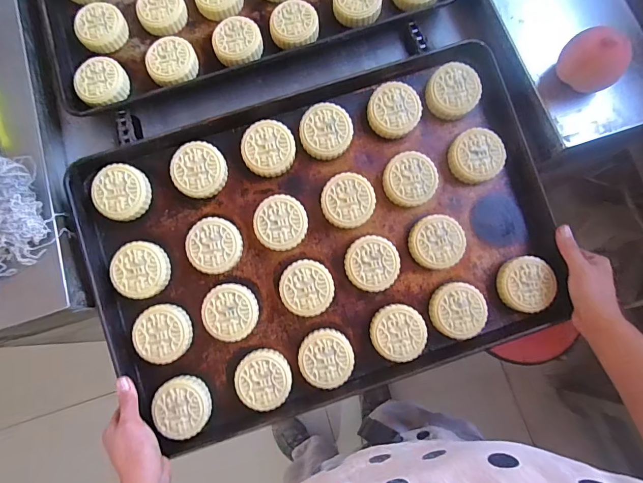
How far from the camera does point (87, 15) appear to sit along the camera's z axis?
56.7cm

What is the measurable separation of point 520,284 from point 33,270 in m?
0.629

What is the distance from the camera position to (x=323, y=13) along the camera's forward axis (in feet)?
1.920

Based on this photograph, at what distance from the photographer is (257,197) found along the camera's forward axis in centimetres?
53.3

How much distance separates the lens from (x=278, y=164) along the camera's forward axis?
1.681 feet

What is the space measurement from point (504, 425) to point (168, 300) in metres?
1.165

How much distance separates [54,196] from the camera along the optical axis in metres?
0.507

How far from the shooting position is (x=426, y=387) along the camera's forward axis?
1.275 metres

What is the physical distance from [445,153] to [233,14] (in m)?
0.385

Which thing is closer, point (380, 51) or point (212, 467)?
point (380, 51)

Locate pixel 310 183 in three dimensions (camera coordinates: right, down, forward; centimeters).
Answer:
(-1.5, -8.0, 53.5)

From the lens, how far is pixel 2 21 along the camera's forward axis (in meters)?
0.568

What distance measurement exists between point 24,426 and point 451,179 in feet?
5.813

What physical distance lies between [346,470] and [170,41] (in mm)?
590

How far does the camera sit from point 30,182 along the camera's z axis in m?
0.487

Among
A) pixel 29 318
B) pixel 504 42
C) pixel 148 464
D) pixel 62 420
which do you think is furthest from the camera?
pixel 62 420

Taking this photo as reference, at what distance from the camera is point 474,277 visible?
1.748ft

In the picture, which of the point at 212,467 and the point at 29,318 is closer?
the point at 29,318

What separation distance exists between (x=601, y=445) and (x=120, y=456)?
1.304m

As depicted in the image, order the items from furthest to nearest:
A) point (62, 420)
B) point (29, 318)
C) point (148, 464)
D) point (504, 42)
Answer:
point (62, 420) → point (504, 42) → point (29, 318) → point (148, 464)

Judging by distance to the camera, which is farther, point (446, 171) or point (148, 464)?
point (446, 171)

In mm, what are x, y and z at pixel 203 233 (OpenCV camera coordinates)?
(-154, -10, 501)

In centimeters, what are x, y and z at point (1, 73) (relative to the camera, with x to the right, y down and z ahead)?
(-46.2, -24.2, 55.6)
